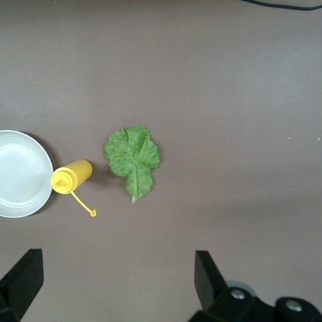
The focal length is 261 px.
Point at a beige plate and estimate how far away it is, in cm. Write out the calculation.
Position in the image: (9, 174)
Endpoints: (6, 217), (12, 129)
Size in pixels = √((12 - 6)² + (217 - 129)²) = 88 px
True size ≈ 20.0 cm
Depth = focal length × true size / size in pixels = 261 × 20.0 / 88 = 59.3 cm
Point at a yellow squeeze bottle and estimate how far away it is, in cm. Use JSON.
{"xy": [71, 178], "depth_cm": 44.7}
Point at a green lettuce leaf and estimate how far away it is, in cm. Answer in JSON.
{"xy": [133, 158], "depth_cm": 56.8}
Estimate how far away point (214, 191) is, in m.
0.59
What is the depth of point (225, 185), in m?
0.59
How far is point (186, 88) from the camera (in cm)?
56.2
